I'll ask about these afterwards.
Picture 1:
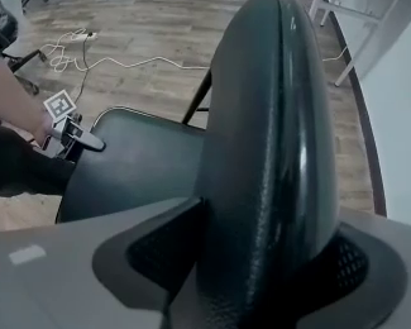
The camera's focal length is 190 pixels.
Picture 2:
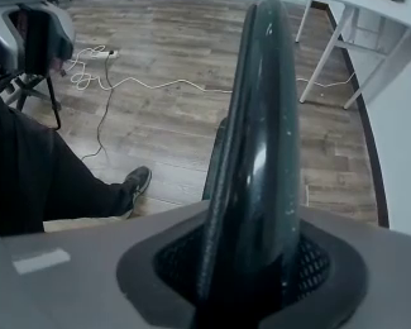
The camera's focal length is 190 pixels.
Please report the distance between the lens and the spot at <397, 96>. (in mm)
702 mm

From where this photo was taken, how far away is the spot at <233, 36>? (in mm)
1479 mm

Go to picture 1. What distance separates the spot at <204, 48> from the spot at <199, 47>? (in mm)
41 mm

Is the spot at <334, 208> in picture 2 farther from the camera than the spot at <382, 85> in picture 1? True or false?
true

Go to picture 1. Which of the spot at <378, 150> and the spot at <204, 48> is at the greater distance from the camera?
the spot at <204, 48>

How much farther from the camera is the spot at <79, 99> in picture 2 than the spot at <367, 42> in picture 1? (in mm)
795 mm

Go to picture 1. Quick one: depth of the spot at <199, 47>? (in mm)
1202 mm

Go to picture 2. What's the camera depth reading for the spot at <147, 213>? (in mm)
1088 mm

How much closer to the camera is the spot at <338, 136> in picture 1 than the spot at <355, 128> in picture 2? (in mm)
159 mm

